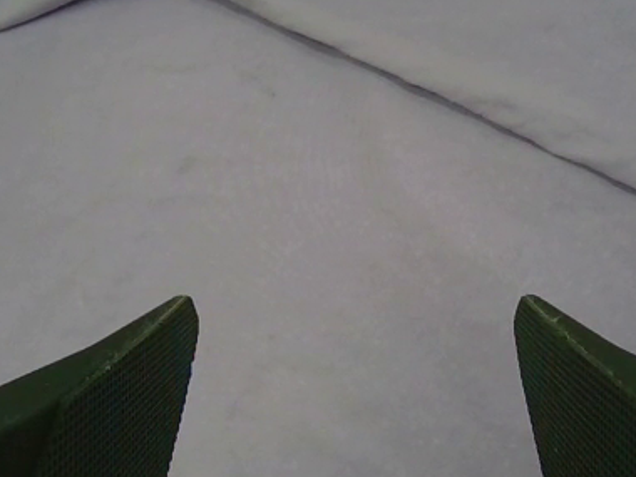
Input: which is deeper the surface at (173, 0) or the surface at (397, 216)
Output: the surface at (173, 0)
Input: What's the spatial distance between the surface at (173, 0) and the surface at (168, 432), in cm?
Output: approx. 30.8 centimetres
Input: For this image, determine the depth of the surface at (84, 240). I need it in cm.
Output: approx. 34.7 centimetres
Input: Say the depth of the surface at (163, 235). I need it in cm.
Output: approx. 33.0 centimetres
